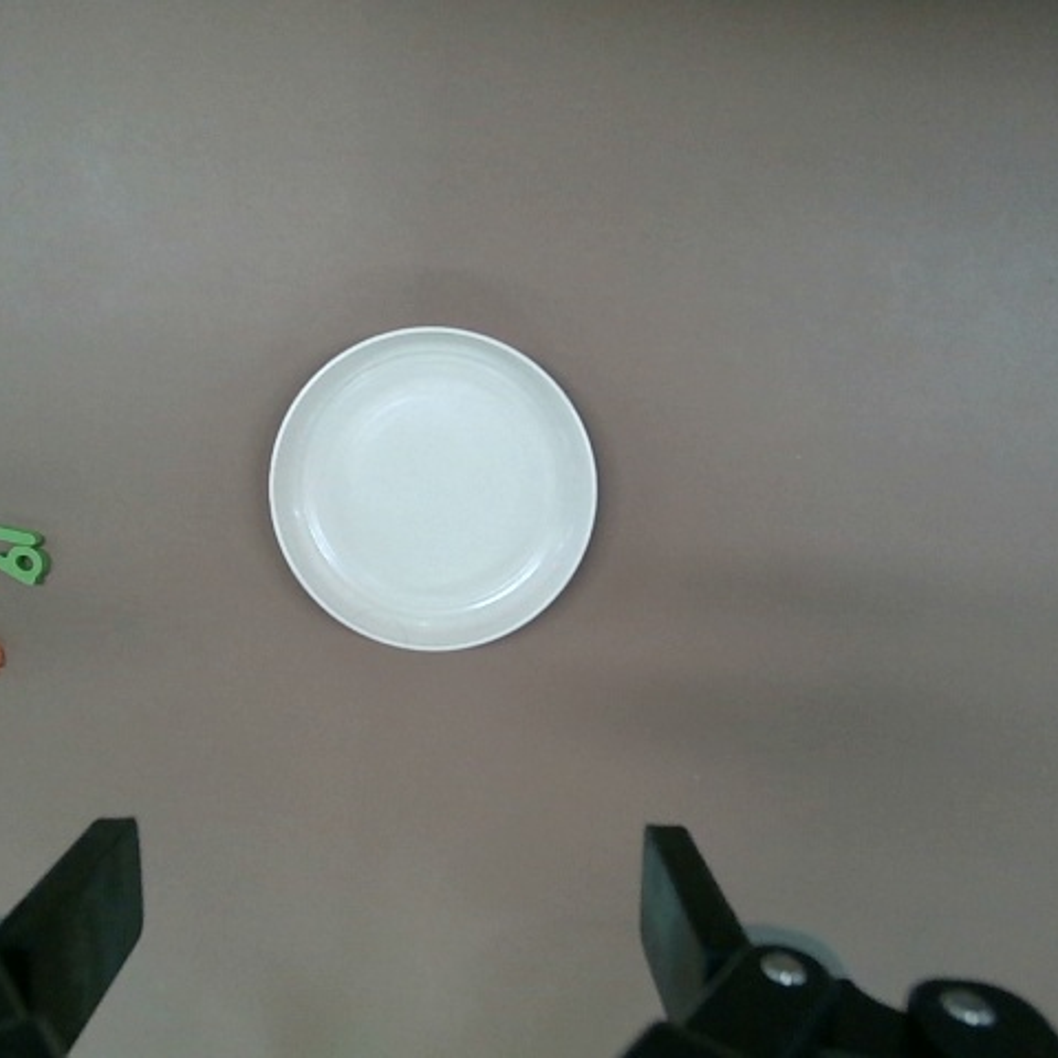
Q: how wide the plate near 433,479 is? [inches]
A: Approx. 7.8in.
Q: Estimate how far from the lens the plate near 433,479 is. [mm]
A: Approx. 536mm.
